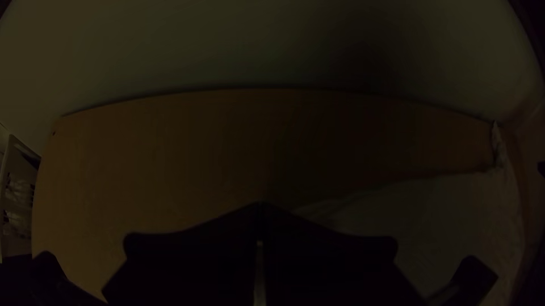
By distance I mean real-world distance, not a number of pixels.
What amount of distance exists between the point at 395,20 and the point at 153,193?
10.25 inches

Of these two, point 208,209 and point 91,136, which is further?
point 91,136

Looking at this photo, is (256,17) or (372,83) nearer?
(256,17)

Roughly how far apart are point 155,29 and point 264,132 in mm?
133

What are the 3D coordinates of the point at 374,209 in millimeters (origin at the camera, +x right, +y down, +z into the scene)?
(85, 41, 125)

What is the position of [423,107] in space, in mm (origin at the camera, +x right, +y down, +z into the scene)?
(205, -60, 176)

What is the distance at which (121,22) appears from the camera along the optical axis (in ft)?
0.35

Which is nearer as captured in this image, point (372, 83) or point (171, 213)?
point (171, 213)

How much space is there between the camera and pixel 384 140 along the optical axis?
0.16 m

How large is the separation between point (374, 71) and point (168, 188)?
0.23m

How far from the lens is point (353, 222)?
11.7 cm

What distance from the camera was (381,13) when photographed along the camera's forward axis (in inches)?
4.37

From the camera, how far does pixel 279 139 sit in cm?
15.7

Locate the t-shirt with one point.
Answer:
(432, 210)

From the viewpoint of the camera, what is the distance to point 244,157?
0.15 metres

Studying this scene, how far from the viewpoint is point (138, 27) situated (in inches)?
4.56

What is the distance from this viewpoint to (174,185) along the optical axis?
142 millimetres

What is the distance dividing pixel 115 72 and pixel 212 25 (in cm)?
11.9
